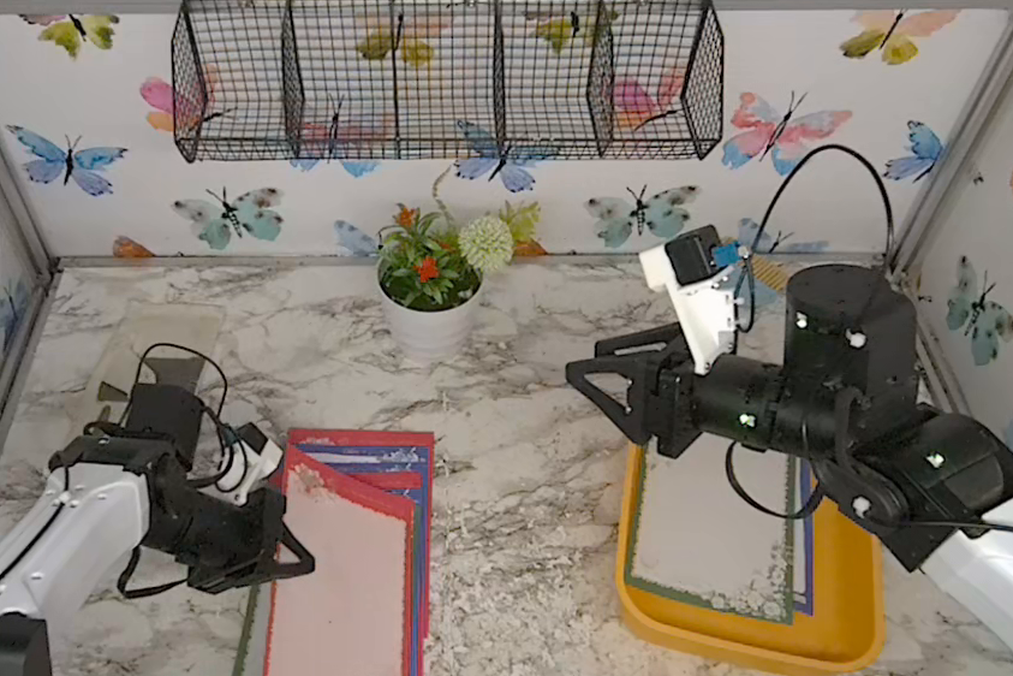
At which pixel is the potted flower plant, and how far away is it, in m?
(431, 268), 1.016 m
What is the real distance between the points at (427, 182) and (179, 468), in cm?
49.4
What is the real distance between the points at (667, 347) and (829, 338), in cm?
11.9
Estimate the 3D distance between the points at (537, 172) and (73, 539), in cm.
79.8
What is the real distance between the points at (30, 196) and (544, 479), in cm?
75.3
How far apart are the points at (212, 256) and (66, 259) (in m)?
0.205
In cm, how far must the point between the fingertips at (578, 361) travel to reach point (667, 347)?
8.4
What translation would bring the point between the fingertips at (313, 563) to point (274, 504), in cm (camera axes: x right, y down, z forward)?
-2.4, -6.8, -7.1
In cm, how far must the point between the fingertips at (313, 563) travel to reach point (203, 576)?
10.7
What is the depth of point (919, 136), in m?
1.125
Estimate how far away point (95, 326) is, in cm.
116.8
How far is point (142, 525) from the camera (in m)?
0.633
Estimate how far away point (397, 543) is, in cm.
96.6
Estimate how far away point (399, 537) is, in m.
0.965
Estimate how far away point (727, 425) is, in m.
0.601
